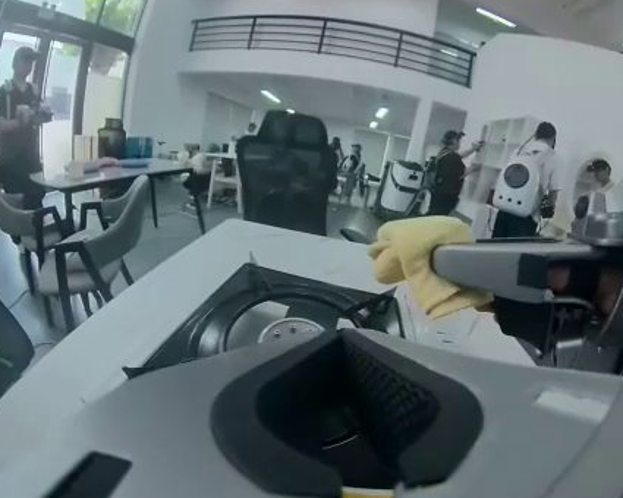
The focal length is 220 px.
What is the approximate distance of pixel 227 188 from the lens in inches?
127.49

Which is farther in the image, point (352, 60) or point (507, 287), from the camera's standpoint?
point (352, 60)

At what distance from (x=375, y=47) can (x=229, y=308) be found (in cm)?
469.7

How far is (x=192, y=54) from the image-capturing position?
3.45 meters

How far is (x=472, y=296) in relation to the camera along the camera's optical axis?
0.405 feet

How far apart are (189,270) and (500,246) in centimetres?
46.8

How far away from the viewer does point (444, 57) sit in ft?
8.88

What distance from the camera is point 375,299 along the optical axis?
256 mm

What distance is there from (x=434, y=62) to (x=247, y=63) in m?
3.59

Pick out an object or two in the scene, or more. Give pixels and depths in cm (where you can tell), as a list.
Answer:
- cloth [425,257]: 14.8 cm
- stove [263,317]

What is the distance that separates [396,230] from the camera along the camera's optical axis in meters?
0.17

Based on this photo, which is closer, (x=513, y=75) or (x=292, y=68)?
(x=513, y=75)

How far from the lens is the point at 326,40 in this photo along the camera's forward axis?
9.890 feet

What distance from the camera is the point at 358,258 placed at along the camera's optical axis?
0.55 metres

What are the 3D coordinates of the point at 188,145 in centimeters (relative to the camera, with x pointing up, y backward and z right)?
(237.5, -471.4, -302.3)

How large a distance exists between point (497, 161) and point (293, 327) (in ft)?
10.07

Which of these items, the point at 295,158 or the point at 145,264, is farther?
the point at 145,264

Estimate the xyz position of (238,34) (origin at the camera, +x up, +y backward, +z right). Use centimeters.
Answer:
(422.4, -321.4, -165.1)
